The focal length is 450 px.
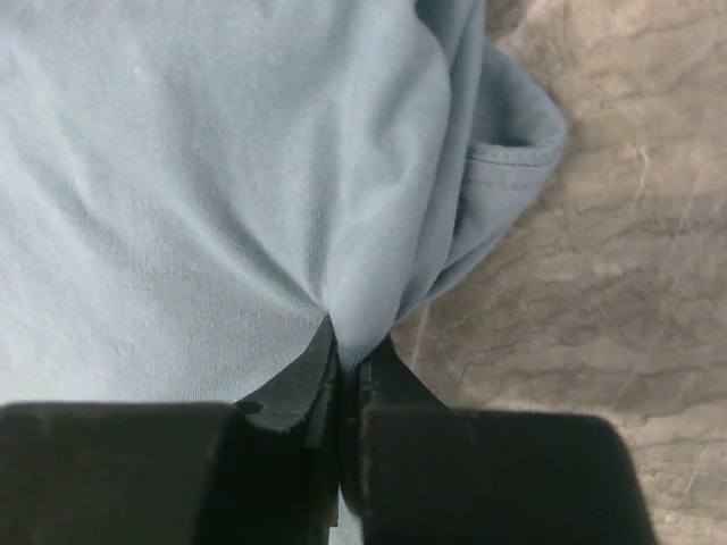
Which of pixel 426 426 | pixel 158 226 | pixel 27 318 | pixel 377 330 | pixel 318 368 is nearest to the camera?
pixel 426 426

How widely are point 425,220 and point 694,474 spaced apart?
0.112 meters

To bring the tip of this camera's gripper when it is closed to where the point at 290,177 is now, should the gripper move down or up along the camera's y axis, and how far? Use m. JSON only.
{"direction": "up", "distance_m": 0.046}

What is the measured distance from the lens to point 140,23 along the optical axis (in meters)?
0.133

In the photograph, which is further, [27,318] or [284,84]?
[27,318]

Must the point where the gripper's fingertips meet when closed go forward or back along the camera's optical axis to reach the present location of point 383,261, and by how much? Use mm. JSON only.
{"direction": "back", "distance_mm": 36}

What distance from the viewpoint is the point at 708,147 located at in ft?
0.348

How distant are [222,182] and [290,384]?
0.081m

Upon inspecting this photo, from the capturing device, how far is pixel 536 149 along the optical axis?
0.366 ft

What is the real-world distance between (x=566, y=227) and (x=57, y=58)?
167 mm

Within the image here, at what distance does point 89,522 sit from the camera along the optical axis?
0.094 ft

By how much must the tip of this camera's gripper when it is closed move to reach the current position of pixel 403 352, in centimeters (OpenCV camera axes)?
(1.6, 1.0, 0.5)

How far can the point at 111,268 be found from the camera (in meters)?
0.159

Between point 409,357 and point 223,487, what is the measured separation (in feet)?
0.407

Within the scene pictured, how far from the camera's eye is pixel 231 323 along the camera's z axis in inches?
6.17

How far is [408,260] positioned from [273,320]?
0.197 feet

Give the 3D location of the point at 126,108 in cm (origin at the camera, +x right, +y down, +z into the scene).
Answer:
(-7.9, -5.2, 14.2)

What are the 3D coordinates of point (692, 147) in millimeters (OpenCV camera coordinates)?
(78, -30, 107)

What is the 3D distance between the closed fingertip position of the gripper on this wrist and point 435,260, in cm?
4.0

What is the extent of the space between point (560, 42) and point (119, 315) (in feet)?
0.552

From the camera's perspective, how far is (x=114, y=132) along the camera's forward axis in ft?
0.476

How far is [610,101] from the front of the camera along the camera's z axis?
0.110m

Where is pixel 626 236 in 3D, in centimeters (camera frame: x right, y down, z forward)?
(6.8, -0.9, 11.8)

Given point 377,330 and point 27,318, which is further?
point 27,318

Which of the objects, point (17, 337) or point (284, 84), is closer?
point (284, 84)

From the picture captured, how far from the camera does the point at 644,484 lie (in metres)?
0.139

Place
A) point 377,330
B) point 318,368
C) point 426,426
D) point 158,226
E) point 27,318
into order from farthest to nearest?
point 27,318, point 158,226, point 377,330, point 318,368, point 426,426
